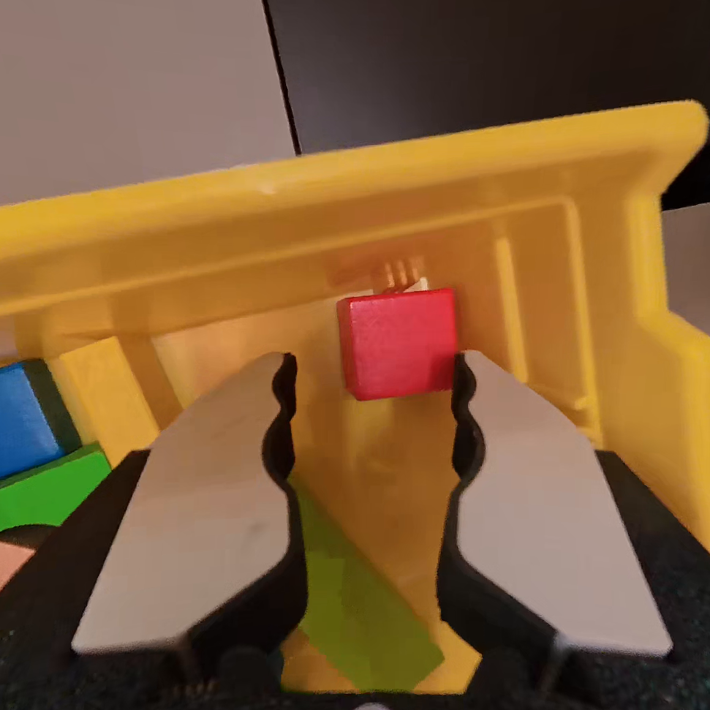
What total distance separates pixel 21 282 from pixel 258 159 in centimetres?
10.5

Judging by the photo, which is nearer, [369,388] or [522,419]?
[522,419]

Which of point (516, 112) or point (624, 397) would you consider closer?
point (624, 397)

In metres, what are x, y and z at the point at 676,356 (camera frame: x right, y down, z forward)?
(0.052, 0.001, 0.078)

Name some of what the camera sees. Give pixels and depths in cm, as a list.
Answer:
- flat green block (355,593): 15.9 cm
- yellow box (233,198): 6.5 cm
- small red cube (396,345): 14.0 cm
- green arch (4,516): 12.8 cm

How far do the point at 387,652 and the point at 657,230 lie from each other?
150 millimetres

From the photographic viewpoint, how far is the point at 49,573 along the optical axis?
68 mm

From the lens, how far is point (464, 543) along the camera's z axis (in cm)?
7.0

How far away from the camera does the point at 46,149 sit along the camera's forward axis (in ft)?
0.509

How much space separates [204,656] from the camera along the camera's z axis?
61 millimetres

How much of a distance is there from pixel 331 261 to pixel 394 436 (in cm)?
8.4

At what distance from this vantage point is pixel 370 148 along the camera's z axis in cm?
6.7

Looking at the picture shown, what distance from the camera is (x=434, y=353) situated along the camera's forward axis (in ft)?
0.463

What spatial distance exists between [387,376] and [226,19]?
118 mm

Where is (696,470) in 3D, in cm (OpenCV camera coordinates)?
(5.7, 2.0, 7.8)

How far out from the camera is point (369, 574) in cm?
16.2

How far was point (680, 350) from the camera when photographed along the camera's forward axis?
0.254ft

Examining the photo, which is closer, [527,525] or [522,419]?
[527,525]
